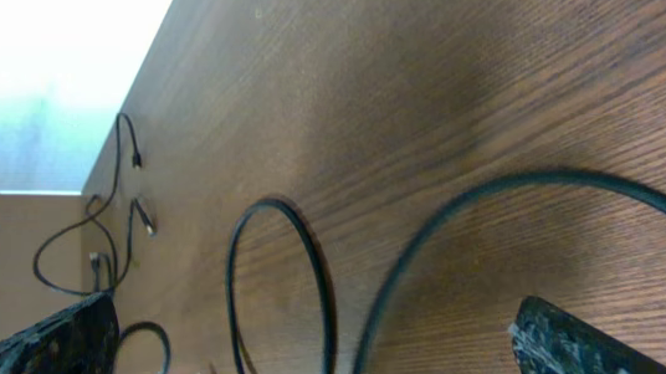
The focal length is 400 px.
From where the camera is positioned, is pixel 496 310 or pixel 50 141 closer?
pixel 496 310

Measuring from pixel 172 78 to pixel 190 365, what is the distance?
0.36 meters

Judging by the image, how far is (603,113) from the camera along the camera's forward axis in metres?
0.16

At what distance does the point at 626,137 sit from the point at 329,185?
0.17 meters

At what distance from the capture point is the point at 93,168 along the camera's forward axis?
0.91m

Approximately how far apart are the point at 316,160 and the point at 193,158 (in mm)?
231

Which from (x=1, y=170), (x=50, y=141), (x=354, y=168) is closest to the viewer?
(x=354, y=168)

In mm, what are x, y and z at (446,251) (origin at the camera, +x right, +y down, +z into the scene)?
(57, 32, 207)

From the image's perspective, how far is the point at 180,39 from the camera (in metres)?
0.52

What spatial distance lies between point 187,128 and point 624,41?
0.44 m

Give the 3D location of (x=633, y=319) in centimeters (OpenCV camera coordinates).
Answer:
(10.7, 4.8, 14.9)

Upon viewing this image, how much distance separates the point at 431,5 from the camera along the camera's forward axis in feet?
0.72

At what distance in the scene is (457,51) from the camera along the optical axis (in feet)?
0.68

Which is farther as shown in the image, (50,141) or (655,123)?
(50,141)

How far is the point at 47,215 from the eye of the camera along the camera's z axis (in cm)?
98.0

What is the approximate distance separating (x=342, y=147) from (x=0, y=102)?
706mm

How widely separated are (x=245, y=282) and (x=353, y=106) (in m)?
0.19

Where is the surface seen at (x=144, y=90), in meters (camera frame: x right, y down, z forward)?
(-0.303, -0.156, 0.631)

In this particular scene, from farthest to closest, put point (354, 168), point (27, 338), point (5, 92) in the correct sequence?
point (5, 92) → point (354, 168) → point (27, 338)

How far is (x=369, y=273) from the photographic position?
0.25 m

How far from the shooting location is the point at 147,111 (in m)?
0.61

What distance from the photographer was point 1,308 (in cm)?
85.2

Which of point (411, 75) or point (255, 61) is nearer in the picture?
point (411, 75)
